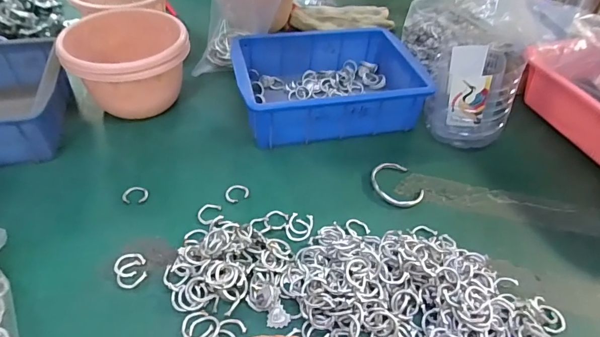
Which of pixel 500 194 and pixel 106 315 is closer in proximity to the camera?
pixel 106 315

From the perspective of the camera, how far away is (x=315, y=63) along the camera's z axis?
600mm

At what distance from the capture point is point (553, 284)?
1.233 feet

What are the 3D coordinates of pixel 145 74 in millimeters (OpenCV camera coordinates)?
(-185, -113, 467)

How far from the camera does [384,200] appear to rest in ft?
1.457

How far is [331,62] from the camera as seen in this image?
604mm

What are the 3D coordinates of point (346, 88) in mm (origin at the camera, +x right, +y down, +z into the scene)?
(69, -120, 578)

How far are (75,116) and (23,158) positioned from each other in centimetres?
9.5

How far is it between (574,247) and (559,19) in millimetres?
346

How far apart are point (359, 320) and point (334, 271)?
4.6cm

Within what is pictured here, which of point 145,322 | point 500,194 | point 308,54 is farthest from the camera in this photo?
point 308,54

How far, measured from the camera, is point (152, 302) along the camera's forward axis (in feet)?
1.124

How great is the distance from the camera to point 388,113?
49.8 centimetres

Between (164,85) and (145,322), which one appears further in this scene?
(164,85)

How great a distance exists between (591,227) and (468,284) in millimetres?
198

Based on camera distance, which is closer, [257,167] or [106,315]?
[106,315]

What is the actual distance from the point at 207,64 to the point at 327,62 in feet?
0.625

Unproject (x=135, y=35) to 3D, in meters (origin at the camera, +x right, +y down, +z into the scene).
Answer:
(-0.221, -0.179, 0.522)

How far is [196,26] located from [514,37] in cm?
54.0

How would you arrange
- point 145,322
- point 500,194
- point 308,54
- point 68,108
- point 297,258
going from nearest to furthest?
point 145,322, point 297,258, point 500,194, point 68,108, point 308,54

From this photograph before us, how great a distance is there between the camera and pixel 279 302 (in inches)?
13.45

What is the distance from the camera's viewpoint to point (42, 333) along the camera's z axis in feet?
1.039

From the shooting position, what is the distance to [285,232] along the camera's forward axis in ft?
1.319
